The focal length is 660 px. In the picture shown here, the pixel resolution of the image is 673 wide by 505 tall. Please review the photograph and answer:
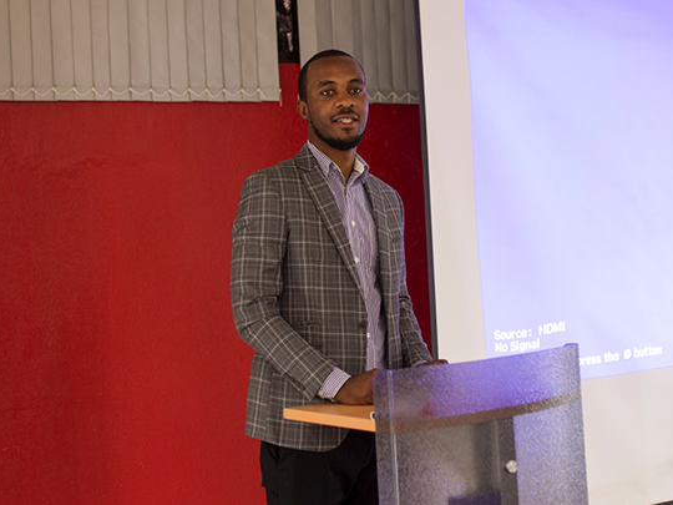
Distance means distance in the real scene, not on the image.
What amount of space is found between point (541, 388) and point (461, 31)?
1792 millimetres

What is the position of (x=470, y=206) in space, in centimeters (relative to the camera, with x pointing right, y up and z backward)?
(50, 17, -249)

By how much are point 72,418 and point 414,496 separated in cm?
195

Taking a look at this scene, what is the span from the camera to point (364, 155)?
291 cm

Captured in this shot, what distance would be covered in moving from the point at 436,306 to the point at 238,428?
37.4 inches

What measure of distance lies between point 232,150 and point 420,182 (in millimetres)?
862

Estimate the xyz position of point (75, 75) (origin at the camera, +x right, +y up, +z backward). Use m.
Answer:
(-1.01, 0.68, -2.55)

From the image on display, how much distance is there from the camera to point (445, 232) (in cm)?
245

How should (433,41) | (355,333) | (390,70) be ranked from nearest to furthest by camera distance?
(355,333) < (433,41) < (390,70)

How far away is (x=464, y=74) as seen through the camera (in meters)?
2.49

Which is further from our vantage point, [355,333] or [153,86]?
[153,86]

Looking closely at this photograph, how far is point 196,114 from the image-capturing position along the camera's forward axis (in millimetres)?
2704

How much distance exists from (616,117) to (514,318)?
955mm

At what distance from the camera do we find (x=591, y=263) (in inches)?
104

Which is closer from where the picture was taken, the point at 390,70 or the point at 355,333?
the point at 355,333

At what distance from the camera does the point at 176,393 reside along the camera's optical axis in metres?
2.61

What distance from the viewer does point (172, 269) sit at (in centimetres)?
264

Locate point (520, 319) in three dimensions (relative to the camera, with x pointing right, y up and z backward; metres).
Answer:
(0.69, -0.25, -2.49)

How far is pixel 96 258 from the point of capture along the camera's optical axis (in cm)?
256

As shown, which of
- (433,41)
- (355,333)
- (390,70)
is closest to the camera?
(355,333)

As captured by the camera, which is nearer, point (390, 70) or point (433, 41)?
point (433, 41)

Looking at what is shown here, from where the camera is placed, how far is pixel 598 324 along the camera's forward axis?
262cm

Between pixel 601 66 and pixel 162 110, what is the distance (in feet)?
5.87
